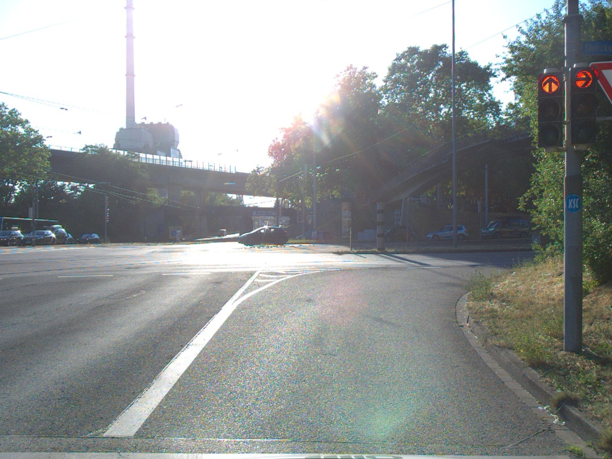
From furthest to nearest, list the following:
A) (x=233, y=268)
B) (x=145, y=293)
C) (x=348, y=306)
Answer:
(x=233, y=268) → (x=145, y=293) → (x=348, y=306)

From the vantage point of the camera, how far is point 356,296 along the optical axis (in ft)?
43.7

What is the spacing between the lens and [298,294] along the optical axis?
13626mm

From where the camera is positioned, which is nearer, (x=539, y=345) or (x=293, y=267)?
(x=539, y=345)

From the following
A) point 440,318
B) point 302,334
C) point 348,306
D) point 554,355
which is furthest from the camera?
point 348,306

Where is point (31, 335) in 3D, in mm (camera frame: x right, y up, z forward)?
(-3770, -1393, 8605)

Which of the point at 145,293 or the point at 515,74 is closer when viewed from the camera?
the point at 515,74

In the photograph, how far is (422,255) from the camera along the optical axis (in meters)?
29.8

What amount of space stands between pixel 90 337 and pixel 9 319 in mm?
2468

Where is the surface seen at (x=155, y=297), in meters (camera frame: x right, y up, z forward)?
(-3.19, -1.37, 13.17)

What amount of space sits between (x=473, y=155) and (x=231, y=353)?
142 feet

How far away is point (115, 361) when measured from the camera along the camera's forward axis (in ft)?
23.1

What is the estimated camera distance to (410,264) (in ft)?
77.5

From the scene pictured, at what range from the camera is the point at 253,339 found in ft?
27.2

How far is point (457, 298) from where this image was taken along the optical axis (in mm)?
13159

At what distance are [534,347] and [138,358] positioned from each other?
4389mm

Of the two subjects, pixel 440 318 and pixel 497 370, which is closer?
pixel 497 370

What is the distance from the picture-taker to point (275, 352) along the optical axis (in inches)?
295

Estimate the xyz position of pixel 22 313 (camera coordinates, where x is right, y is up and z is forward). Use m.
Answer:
(-4.92, -1.40, 10.85)

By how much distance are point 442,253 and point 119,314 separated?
2269 cm

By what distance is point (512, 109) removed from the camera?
77.9m

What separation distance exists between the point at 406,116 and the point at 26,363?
224 ft

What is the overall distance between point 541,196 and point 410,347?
21.7ft
